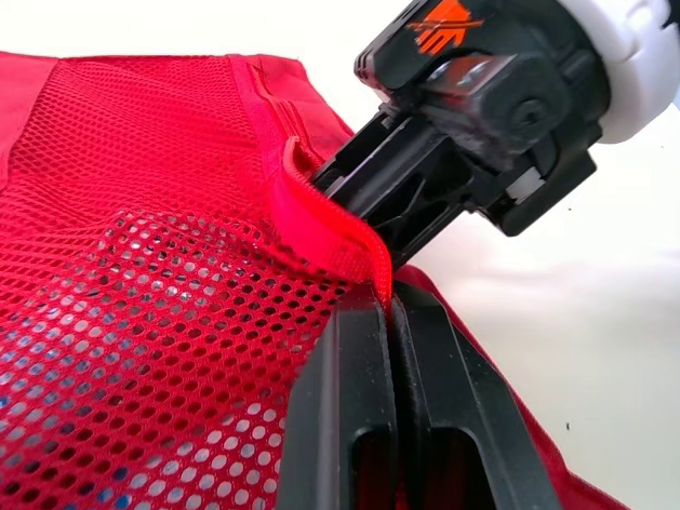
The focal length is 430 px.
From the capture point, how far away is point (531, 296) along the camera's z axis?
0.530 feet

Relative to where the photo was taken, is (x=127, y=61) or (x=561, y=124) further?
(x=127, y=61)

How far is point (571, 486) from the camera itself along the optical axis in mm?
105

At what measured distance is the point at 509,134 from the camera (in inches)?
3.33

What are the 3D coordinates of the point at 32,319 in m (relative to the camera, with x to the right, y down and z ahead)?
(-0.077, 0.016, 0.106)

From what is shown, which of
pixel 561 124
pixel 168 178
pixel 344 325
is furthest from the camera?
pixel 168 178

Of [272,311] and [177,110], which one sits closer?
[272,311]

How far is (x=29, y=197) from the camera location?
0.475ft

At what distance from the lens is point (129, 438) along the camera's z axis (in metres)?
0.089

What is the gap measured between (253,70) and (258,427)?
199 millimetres

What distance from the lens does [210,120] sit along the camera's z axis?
0.190 metres

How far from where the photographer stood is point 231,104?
0.203 m

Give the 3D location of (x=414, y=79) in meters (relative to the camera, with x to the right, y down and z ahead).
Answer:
(0.016, -0.038, 0.093)

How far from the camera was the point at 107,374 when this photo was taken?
0.098 m

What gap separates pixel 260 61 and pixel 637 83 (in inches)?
8.15

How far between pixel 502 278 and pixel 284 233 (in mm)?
94

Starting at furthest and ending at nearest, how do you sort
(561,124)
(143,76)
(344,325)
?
(143,76)
(561,124)
(344,325)

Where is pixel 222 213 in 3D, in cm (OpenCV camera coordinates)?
(-3.8, -1.3, 13.8)

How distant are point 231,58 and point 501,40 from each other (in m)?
0.193

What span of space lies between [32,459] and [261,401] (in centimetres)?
4.6

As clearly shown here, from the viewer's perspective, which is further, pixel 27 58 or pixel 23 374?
pixel 27 58

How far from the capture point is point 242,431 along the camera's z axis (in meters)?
0.092

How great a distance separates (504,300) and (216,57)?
0.202 metres
